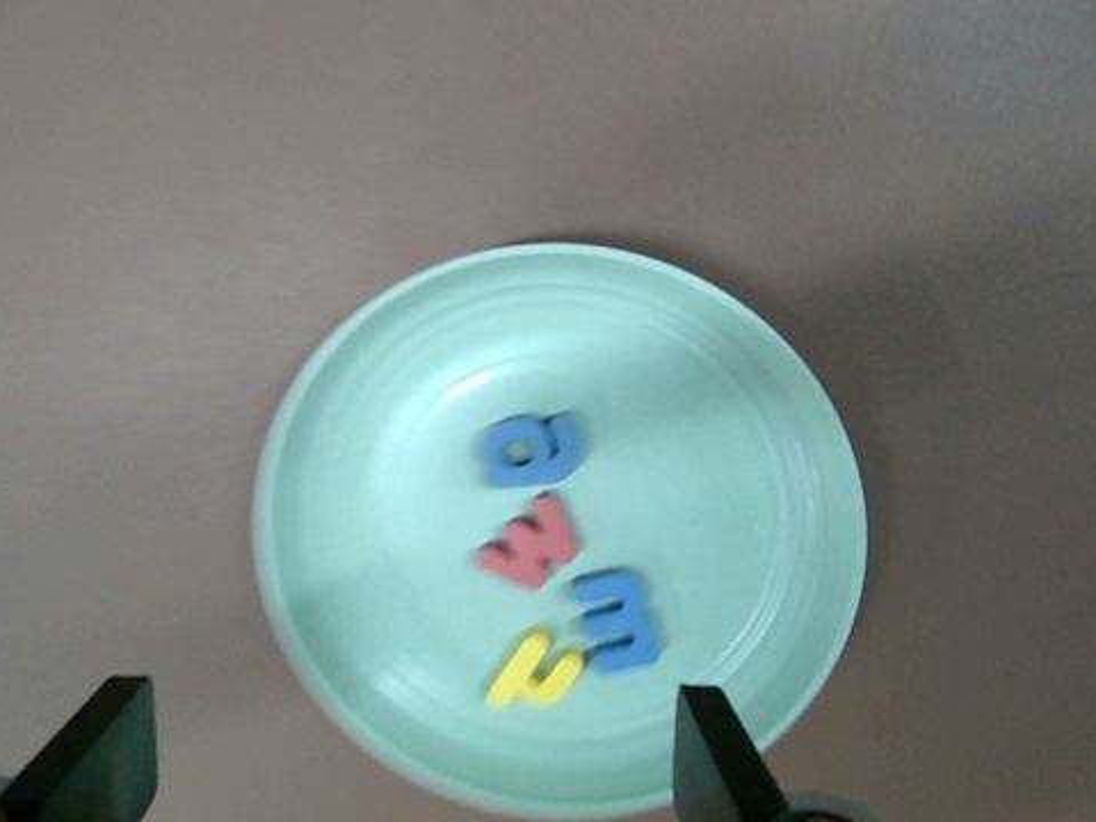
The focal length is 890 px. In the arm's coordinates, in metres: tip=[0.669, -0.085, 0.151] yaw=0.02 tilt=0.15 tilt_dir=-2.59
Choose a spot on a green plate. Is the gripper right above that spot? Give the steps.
Green plate: at (718, 485)
Spot straight below the gripper: (498, 498)
Offset right in the image: about 0.075 m
Offset up in the image: about 0.006 m
Image right, in the arm's axes = (cos(yaw), sin(yaw)) = (cos(0.02), sin(0.02)) = (1.000, 0.020)
Image up, in the arm's axes = (-sin(yaw), cos(yaw)) = (-0.020, 1.000)
Move = offset right * image right + offset up * image up = 0.075 * (1.000, 0.020) + 0.006 * (-0.020, 1.000) = (0.075, 0.007) m
New position = tip + move = (0.669, -0.085) + (0.075, 0.007) = (0.744, -0.078) m
Distance to move = sqrt(0.075^2 + 0.007^2) = 0.075 m
Lined up (within 0.02 m)? 0.075 >= 0.02, so no
